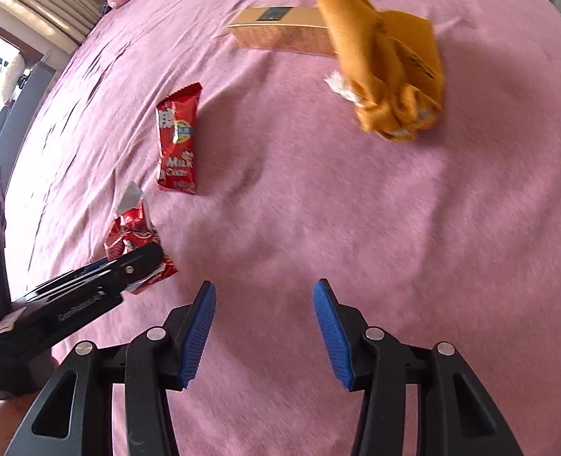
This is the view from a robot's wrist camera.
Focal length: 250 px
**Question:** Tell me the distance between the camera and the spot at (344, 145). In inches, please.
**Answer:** The camera is 6.6 in from the spot at (344, 145).

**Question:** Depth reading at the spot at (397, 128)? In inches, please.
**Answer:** Around 5.1 in.

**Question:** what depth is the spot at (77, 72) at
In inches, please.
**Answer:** I'd estimate 23.1 in.

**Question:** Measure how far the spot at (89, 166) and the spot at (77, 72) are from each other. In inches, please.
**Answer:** My estimate is 29.4 in.

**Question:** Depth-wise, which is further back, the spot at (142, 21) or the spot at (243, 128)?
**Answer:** The spot at (142, 21) is the more distant one.

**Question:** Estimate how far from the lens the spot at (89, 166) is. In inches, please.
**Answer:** Depth: 11.7 in.

